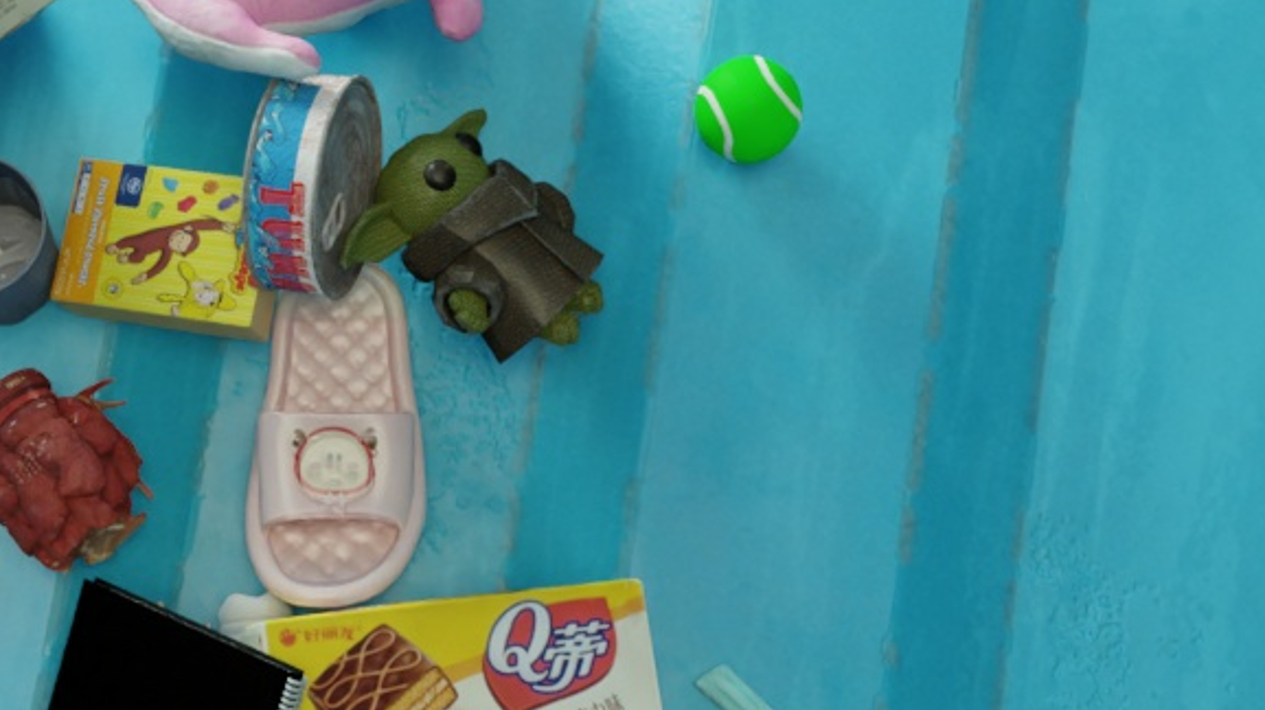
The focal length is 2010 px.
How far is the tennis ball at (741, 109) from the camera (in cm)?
123.1
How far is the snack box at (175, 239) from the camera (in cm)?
120.6
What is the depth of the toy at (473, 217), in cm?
119.5
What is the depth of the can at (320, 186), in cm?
116.5
